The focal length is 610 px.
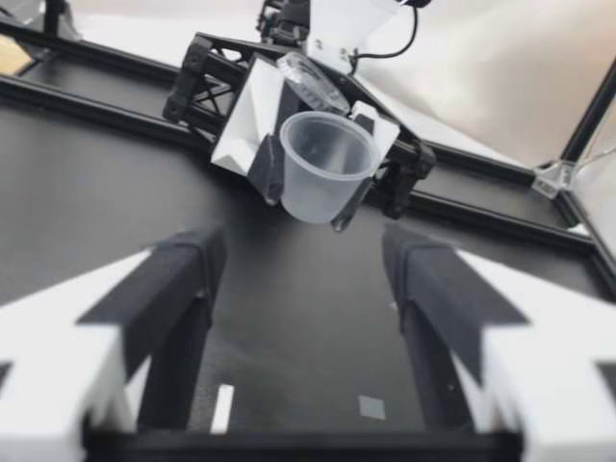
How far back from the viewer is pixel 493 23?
0.894 m

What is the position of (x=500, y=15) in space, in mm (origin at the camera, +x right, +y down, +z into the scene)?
(282, -325, 886)

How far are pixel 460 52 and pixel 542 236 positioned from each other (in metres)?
0.343

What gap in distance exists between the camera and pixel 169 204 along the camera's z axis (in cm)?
59.9

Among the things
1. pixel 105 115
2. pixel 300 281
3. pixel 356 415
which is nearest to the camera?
pixel 356 415

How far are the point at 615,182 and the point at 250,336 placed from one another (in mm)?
553

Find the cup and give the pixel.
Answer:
[327, 164]

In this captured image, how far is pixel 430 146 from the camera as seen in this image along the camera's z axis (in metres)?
0.877

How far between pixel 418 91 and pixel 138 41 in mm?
450

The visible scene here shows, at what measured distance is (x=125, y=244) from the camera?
52.6cm

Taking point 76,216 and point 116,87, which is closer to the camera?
point 76,216

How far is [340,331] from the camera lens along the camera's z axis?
51.2 centimetres

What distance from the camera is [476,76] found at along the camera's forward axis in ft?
3.067

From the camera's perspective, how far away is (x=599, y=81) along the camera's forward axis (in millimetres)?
846

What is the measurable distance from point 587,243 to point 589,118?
192mm

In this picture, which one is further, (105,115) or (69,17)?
(69,17)

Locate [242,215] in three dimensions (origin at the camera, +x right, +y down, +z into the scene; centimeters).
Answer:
(-6.4, -2.5, 62.3)

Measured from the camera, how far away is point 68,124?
2.224 feet
